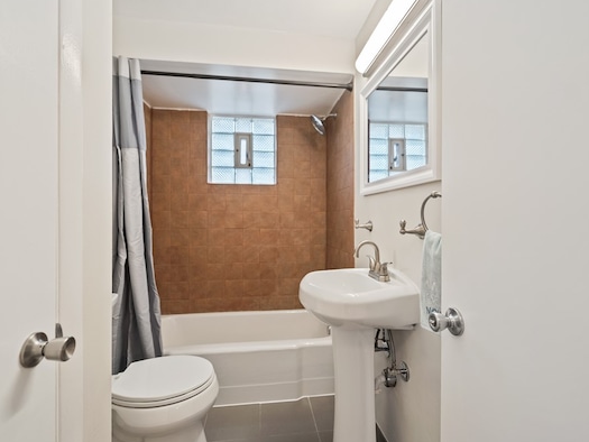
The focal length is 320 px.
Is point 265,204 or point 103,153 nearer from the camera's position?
point 103,153

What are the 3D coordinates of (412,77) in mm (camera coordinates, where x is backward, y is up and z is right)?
(-1321, 597, 492)

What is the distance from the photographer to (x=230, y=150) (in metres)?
2.89

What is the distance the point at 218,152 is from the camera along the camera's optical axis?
2.86 m

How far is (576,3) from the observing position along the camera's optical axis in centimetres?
41

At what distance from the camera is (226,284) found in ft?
9.18

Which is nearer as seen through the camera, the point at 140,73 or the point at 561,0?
the point at 561,0

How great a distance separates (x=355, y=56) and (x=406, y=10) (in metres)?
0.84

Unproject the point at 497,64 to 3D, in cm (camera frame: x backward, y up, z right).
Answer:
(-54, 27, 35)

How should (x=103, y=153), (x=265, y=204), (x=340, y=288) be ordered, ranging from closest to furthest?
(x=103, y=153) < (x=340, y=288) < (x=265, y=204)

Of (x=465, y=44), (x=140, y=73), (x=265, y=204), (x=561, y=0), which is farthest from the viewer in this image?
(x=265, y=204)

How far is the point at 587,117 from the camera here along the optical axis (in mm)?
401

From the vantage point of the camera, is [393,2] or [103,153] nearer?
[103,153]

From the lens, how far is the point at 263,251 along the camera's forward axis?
285 cm

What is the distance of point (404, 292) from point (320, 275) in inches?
16.6

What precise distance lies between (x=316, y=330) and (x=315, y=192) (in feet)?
3.94

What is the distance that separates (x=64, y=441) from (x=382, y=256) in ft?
4.50

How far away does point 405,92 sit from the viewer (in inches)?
54.9

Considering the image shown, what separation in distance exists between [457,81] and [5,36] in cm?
78

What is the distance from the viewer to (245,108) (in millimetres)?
2723

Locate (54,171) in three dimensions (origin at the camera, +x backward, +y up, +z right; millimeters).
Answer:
(-599, 94, -451)

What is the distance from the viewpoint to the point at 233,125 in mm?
2906

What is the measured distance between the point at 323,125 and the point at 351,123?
769 millimetres
